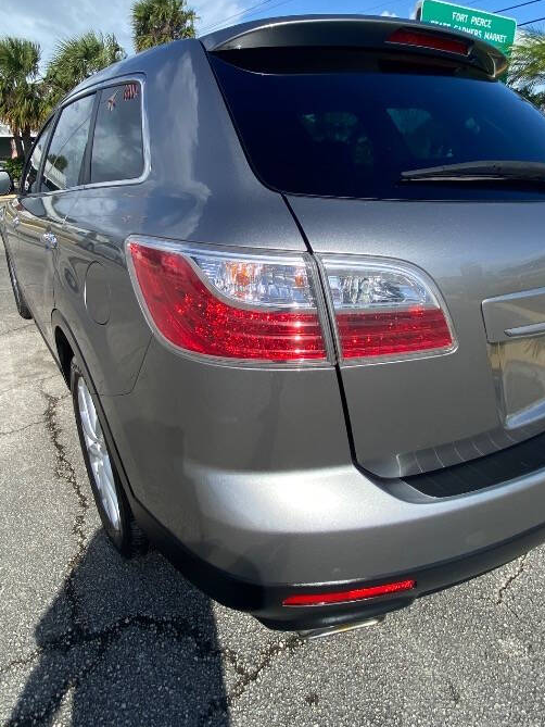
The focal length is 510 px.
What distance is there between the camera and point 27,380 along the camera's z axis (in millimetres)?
3489

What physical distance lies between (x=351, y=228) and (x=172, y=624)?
147 cm

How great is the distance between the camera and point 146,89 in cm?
152

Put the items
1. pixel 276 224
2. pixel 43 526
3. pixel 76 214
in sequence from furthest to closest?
pixel 43 526, pixel 76 214, pixel 276 224

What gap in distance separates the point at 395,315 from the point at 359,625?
788mm

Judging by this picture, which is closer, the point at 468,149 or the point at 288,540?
the point at 288,540

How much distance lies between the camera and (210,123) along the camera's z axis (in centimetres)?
127

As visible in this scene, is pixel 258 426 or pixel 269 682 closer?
pixel 258 426

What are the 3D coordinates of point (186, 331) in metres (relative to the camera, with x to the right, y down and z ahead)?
(-0.20, -0.08, 1.16)

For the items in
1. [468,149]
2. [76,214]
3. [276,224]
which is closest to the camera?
[276,224]

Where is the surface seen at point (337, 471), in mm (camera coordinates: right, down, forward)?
(143, 236, 1193)

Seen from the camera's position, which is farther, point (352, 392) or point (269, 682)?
point (269, 682)

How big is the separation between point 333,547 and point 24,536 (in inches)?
61.4

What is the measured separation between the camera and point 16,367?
12.1ft

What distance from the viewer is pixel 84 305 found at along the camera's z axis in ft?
5.59

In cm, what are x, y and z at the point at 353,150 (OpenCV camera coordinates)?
(21, -55, 127)

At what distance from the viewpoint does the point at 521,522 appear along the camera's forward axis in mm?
1400

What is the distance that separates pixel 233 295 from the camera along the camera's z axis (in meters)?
1.09

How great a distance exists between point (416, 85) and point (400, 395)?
3.60 feet

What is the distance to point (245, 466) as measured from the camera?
1167 mm

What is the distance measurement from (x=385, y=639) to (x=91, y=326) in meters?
1.41

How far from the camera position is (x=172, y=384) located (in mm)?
1204

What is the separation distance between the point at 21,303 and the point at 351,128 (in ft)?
12.9
